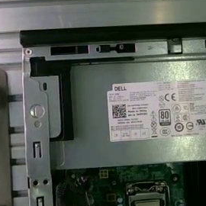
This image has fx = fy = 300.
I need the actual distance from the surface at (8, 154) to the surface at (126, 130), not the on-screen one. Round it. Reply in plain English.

The 3D distance between the surface at (8, 154) and the surface at (126, 130) comes to 19 cm.

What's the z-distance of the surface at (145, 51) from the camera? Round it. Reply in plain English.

From the lens, the surface at (145, 51) is about 22 cm away.

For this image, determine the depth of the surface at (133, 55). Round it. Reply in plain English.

In this image, the depth of the surface at (133, 55) is roughly 22 cm.

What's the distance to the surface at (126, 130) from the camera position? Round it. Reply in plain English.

From the lens, the surface at (126, 130) is about 23 cm away.

